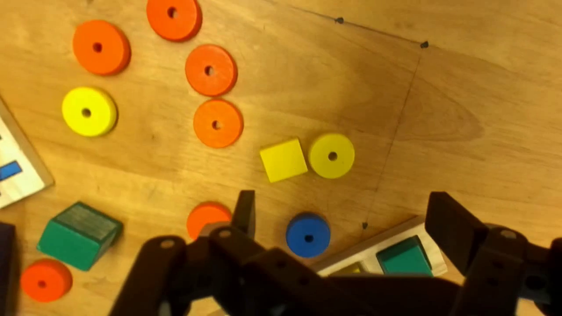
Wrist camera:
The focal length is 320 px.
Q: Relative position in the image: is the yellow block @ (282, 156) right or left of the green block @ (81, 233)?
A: right
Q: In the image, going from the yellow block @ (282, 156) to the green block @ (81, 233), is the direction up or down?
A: down
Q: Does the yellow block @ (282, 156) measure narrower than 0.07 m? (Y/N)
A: Y
